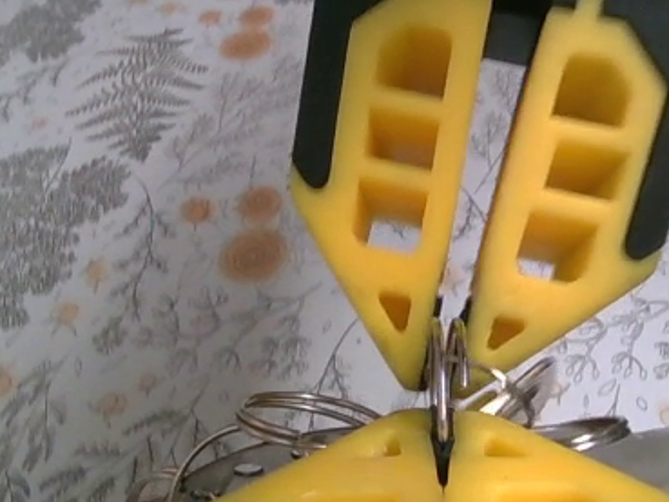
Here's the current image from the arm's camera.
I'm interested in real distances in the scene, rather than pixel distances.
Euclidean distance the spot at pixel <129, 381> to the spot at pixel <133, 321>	3.7 centimetres
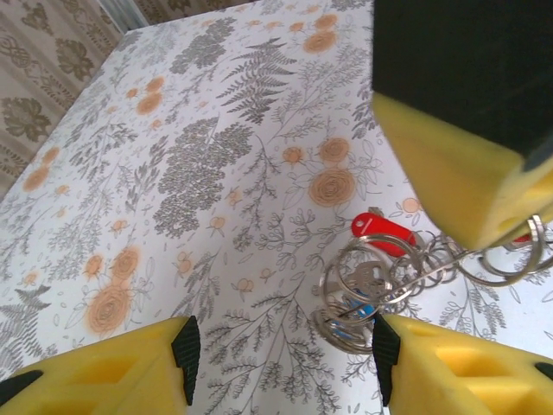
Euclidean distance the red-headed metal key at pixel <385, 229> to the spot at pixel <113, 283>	24.3 centimetres
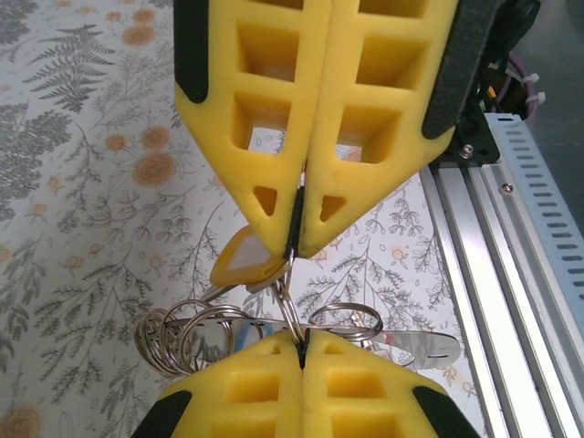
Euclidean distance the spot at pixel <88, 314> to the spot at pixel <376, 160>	27.8 centimetres
